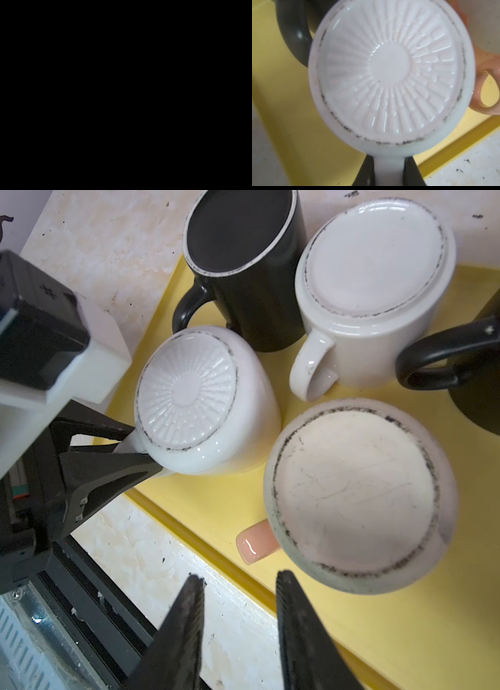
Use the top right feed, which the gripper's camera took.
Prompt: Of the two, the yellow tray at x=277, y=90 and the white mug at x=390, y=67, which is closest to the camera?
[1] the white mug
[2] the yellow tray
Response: 1

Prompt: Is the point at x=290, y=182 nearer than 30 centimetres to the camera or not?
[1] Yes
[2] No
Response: 1

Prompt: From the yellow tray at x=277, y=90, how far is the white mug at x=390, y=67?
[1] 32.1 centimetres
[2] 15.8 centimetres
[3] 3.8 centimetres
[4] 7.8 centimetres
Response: 2

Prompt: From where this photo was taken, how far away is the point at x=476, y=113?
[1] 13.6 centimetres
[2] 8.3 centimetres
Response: 1

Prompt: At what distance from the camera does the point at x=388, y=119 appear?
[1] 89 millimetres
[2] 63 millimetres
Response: 2

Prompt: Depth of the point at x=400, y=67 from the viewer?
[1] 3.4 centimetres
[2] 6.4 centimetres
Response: 2

